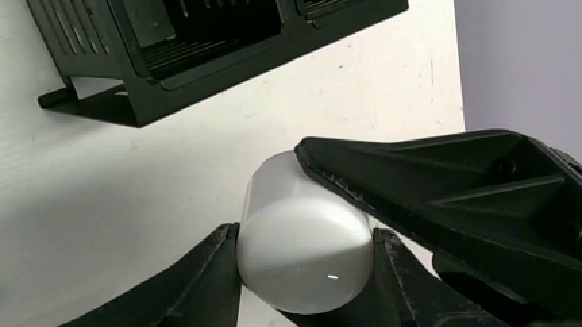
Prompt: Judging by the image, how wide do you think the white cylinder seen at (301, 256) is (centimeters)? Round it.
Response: 4 cm

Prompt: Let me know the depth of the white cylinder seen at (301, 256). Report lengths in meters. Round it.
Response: 0.13 m

